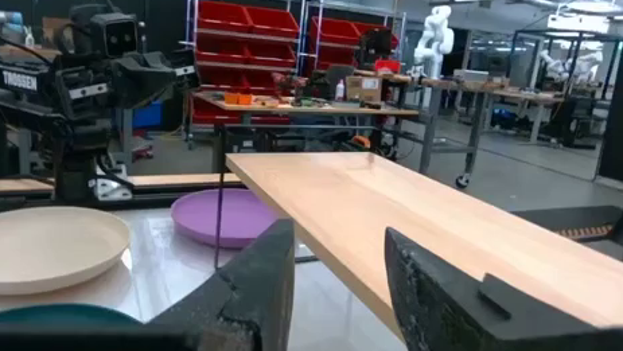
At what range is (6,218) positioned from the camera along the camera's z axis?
0.525 metres

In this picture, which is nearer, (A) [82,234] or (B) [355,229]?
(B) [355,229]

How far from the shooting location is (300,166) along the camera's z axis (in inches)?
17.83

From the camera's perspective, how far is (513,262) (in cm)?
27.9

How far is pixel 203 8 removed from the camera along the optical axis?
13.188 ft

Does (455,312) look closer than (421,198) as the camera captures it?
Yes

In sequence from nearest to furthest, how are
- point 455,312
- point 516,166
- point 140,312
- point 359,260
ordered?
point 455,312
point 359,260
point 140,312
point 516,166

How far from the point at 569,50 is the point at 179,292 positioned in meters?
6.243

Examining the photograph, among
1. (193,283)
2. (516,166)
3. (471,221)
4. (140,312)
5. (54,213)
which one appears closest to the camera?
(471,221)

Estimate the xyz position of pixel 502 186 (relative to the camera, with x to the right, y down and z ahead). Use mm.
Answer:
(1752, 96, 4079)

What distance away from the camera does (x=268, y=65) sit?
168.28 inches

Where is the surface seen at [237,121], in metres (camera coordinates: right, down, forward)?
(-0.570, -0.414, 3.301)

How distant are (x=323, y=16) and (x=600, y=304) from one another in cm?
492.0

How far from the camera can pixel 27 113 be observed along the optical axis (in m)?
0.613

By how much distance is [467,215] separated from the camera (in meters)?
0.357

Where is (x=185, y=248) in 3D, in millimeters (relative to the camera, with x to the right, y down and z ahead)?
(-165, 94, 563)

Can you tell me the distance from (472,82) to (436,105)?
35.8cm

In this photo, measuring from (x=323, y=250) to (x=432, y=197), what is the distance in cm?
15.6

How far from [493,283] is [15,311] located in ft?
1.333

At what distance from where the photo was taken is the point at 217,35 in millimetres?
4136

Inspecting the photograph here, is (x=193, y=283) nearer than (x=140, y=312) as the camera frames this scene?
No

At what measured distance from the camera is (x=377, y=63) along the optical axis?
416.7cm

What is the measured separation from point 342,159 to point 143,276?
0.261 meters
